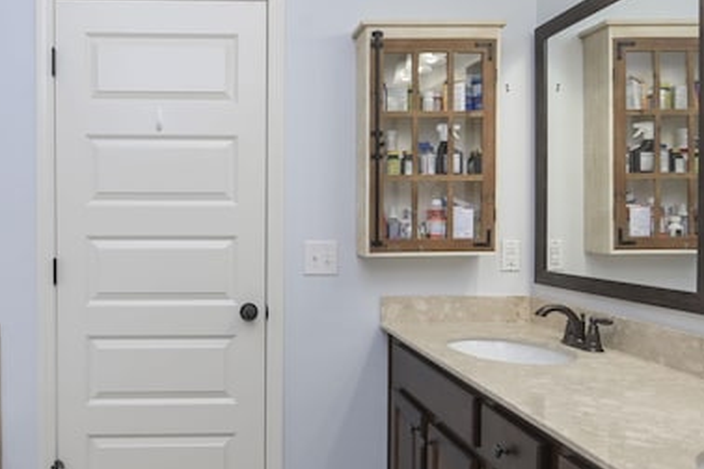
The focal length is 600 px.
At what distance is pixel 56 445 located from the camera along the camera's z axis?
208 cm

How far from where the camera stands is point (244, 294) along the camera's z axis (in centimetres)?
224

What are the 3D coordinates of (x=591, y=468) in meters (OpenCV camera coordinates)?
(0.41, 0.41, 1.10)

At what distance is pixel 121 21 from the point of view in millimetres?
2177

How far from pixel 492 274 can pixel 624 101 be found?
792mm

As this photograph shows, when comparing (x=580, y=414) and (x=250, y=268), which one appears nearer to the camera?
(x=580, y=414)

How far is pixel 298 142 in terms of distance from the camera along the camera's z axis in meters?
2.30

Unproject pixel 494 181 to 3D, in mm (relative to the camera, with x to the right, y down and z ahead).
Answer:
(495, -184, 2251)

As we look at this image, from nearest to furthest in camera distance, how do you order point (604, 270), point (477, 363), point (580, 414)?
point (580, 414) → point (477, 363) → point (604, 270)

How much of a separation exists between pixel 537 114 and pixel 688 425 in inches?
57.2

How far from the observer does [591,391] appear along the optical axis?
1435 millimetres

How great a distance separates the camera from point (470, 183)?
2.29 m

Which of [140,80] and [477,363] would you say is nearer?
[477,363]

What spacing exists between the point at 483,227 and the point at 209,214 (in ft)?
3.30

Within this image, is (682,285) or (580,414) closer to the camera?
(580,414)

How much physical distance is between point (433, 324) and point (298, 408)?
611 millimetres

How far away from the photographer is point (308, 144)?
2306 millimetres

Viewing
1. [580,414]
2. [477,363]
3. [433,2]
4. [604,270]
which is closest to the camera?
[580,414]

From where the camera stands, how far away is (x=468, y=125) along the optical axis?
2.30 m

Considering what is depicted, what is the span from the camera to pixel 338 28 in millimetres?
2338

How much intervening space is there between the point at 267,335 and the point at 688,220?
4.52ft

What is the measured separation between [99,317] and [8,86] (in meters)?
0.92

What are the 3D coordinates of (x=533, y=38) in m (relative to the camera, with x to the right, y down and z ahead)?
(0.68, -0.75, 2.47)
